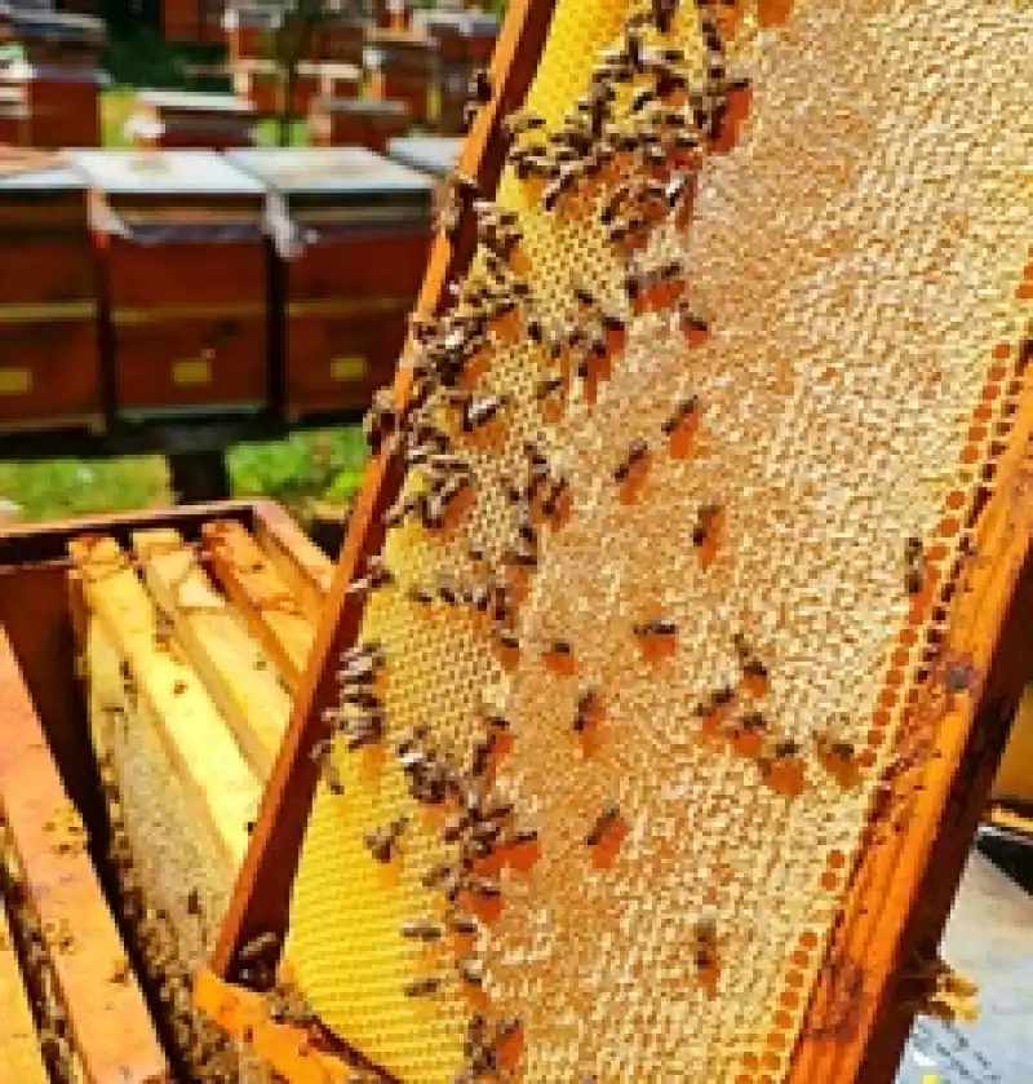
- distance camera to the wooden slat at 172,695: 1.454m
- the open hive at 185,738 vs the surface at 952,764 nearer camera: the surface at 952,764
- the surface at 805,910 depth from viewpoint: 1.010m
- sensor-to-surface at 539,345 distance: 1.115m
